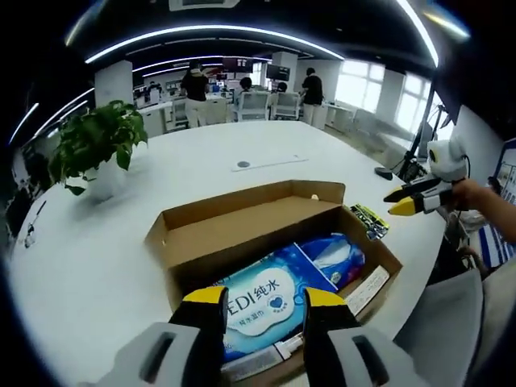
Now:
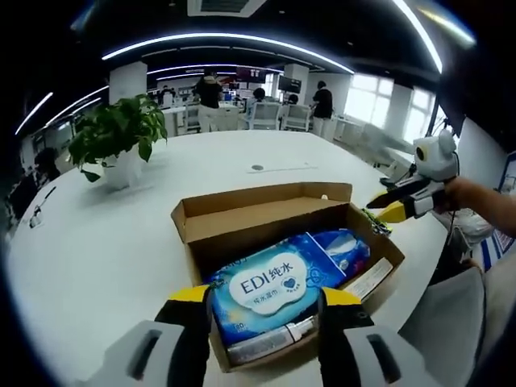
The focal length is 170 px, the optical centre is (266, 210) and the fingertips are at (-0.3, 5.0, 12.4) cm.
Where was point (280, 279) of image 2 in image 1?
[266, 299]
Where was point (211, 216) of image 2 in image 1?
[194, 227]
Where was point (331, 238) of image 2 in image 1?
[322, 246]
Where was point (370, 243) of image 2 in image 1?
[365, 249]
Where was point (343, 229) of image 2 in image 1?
[336, 234]
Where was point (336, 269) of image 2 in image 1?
[327, 283]
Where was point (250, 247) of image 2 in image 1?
[233, 264]
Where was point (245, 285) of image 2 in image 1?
[230, 305]
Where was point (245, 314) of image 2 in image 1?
[232, 336]
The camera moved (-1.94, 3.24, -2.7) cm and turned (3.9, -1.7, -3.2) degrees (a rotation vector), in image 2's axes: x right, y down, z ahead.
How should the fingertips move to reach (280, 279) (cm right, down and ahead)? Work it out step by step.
Match in image 1: (266, 299)
Lens distortion: too large to triangulate
Estimated depth ≈ 21.4 cm
Right of the camera ≈ 1.9 cm
Down from the camera ≈ 9.2 cm
Offset = (right, down, depth) - fingertips = (1.9, 9.2, 21.4) - (-0.3, 5.0, 12.4) = (2.2, 4.2, 9.0) cm
Would the fingertips close on that exact spot? no
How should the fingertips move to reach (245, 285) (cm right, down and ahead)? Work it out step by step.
Match in image 1: (230, 305)
Lens distortion: too large to triangulate
Estimated depth ≈ 21.0 cm
Right of the camera ≈ -2.7 cm
Down from the camera ≈ 9.9 cm
Offset = (right, down, depth) - fingertips = (-2.7, 9.9, 21.0) - (-0.3, 5.0, 12.4) = (-2.4, 4.9, 8.6) cm
Would the fingertips close on that exact spot? no
